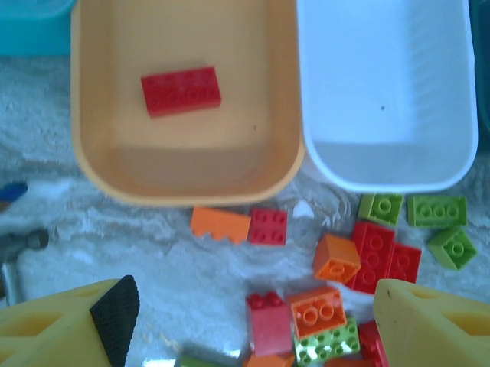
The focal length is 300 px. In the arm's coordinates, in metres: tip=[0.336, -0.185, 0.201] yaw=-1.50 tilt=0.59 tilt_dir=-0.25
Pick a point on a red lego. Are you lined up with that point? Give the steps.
Red lego: at (178, 92)
Where the gripper would land: (211, 244)
Offset right in the picture ~ -0.032 m
Offset up in the picture ~ 0.131 m
Picture right, in the arm's axes = (cos(yaw), sin(yaw)) = (cos(-1.50), sin(-1.50)) = (0.071, -0.997)
Picture up, in the arm's axes = (-sin(yaw), cos(yaw)) = (0.997, 0.071)
Move = offset right * picture right + offset up * picture up = -0.032 * (0.071, -0.997) + 0.131 * (0.997, 0.071) = (0.128, 0.041) m
Goal = tip + move = (0.336, -0.185) + (0.128, 0.041) = (0.464, -0.144) m
Distance to move = sqrt(0.128**2 + 0.041**2) = 0.134 m
Lined up (within 0.02 m)? 0.134 >= 0.02, so no
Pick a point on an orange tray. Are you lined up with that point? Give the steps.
Orange tray: at (233, 153)
Where the gripper would land: (211, 244)
Offset right in the picture ~ 0.020 m
Offset up in the picture ~ 0.084 m
Picture right, in the arm's axes = (cos(yaw), sin(yaw)) = (cos(-1.50), sin(-1.50)) = (0.071, -0.997)
Picture up, in the arm's axes = (-sin(yaw), cos(yaw)) = (0.997, 0.071)
Move = offset right * picture right + offset up * picture up = 0.020 * (0.071, -0.997) + 0.084 * (0.997, 0.071) = (0.085, -0.014) m
Goal = tip + move = (0.336, -0.185) + (0.085, -0.014) = (0.421, -0.199) m
Distance to move = sqrt(0.085**2 + (-0.014)**2) = 0.086 m
Lined up (within 0.02 m)? 0.086 >= 0.02, so no
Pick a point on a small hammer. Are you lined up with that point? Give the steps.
Small hammer: at (12, 244)
Where the gripper would land: (211, 244)
Offset right in the picture ~ -0.154 m
Offset up in the picture ~ 0.004 m
Picture right, in the arm's axes = (cos(yaw), sin(yaw)) = (cos(-1.50), sin(-1.50)) = (0.071, -0.997)
Picture up, in the arm's axes = (-sin(yaw), cos(yaw)) = (0.997, 0.071)
Move = offset right * picture right + offset up * picture up = -0.154 * (0.071, -0.997) + 0.004 * (0.997, 0.071) = (-0.007, 0.154) m
Goal = tip + move = (0.336, -0.185) + (-0.007, 0.154) = (0.329, -0.031) m
Distance to move = sqrt((-0.007)**2 + 0.154**2) = 0.154 m
Lined up (within 0.02 m)? 0.154 >= 0.02, so no
